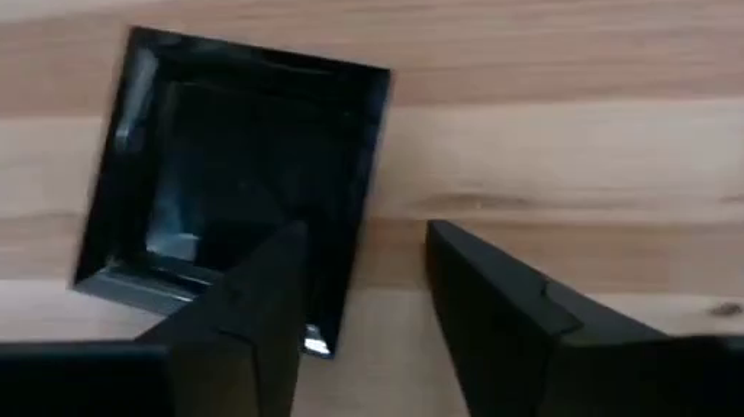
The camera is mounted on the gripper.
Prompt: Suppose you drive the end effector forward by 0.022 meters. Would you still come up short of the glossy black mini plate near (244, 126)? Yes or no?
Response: No

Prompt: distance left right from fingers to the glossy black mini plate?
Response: 0.030 meters left

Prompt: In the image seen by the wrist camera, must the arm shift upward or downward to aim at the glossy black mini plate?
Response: Up

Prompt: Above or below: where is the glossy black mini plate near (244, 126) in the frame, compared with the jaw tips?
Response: Above

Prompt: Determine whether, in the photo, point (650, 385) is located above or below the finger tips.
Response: Below

